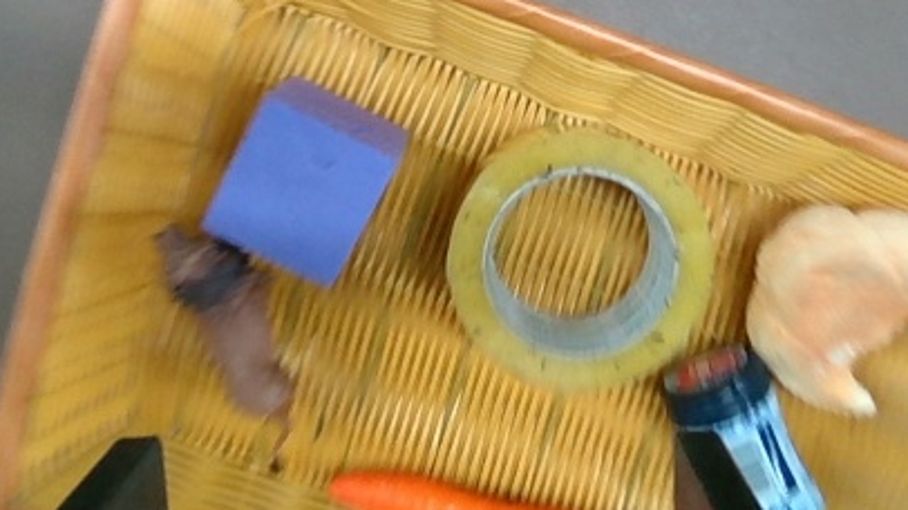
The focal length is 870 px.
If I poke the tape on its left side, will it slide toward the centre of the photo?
No
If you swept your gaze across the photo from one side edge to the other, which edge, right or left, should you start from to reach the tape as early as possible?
Right
